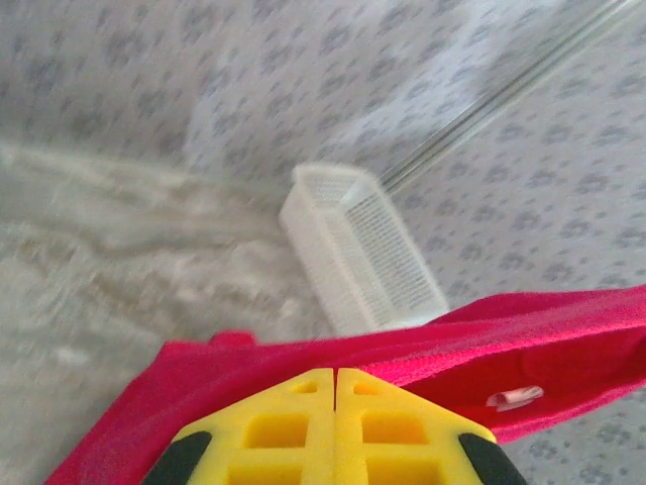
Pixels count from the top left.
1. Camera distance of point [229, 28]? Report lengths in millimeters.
464 mm
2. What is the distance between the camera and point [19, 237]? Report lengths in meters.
0.418 m
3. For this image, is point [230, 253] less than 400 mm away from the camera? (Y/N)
N
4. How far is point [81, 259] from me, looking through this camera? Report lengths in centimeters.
45.0 cm
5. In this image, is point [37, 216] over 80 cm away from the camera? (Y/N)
N
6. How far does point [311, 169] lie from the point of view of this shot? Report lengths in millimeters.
697 mm
